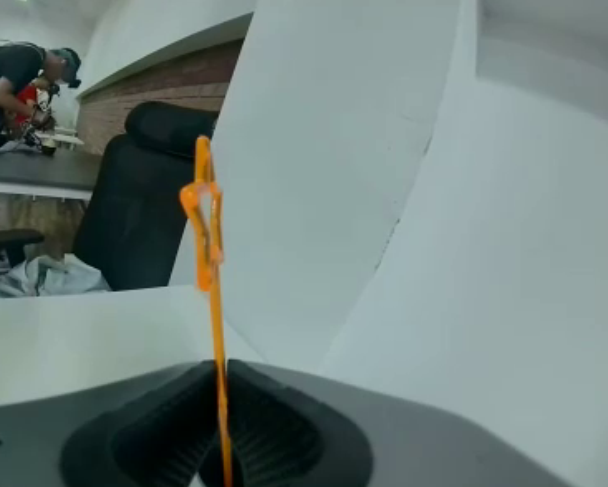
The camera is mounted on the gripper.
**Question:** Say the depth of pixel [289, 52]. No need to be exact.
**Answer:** About 37cm

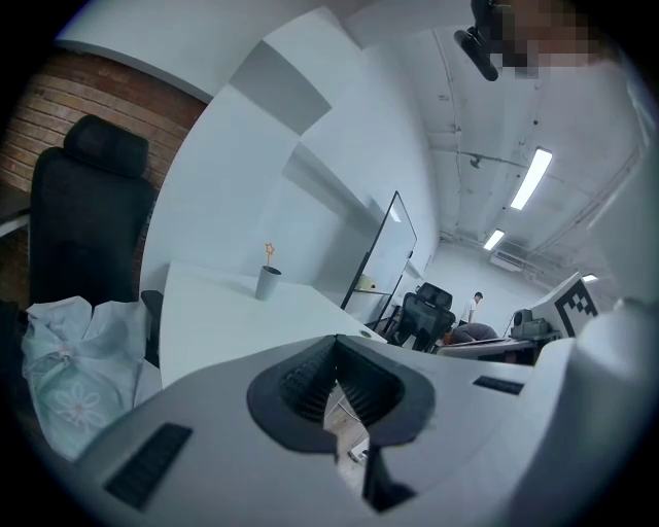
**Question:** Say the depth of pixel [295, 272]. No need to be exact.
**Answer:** About 112cm

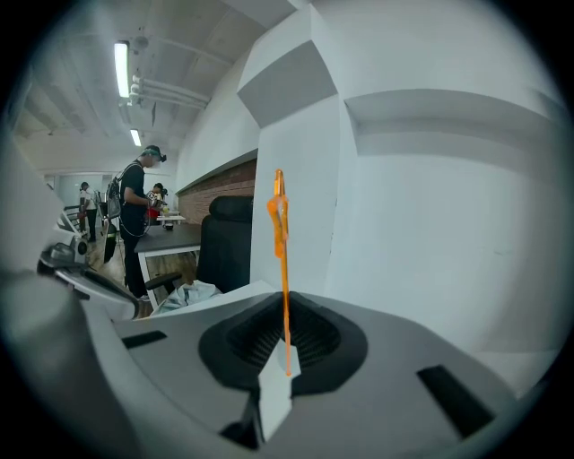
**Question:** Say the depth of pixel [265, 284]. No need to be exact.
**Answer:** About 55cm

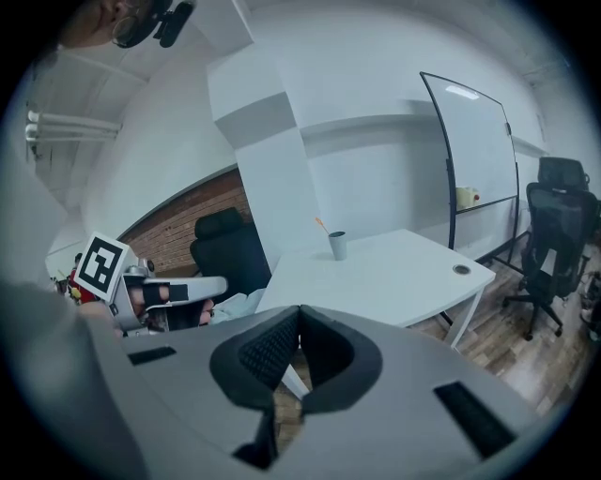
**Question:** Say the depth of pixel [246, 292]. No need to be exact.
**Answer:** About 92cm

